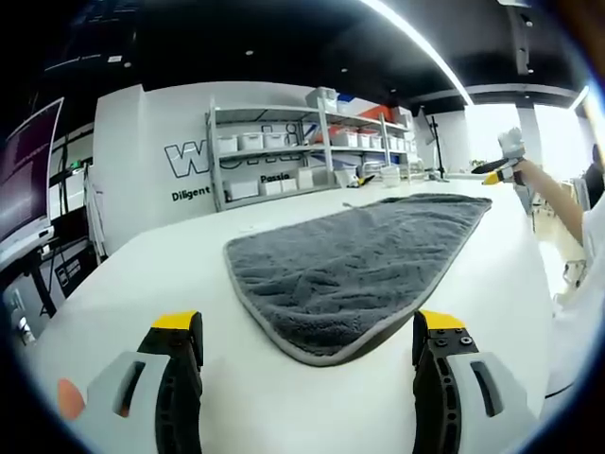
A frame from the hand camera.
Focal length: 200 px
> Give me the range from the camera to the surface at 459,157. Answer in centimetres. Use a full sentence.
The distance from the camera to the surface at 459,157 is 441 centimetres.
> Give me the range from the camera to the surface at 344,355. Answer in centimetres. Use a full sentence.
The distance from the camera to the surface at 344,355 is 10 centimetres.
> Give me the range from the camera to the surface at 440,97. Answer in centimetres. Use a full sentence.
The distance from the camera to the surface at 440,97 is 406 centimetres.
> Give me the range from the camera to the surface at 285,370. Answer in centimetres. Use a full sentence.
The distance from the camera to the surface at 285,370 is 10 centimetres.
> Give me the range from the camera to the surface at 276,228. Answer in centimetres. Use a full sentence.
The distance from the camera to the surface at 276,228 is 47 centimetres.
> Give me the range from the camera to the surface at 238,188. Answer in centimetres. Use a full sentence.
The distance from the camera to the surface at 238,188 is 237 centimetres.
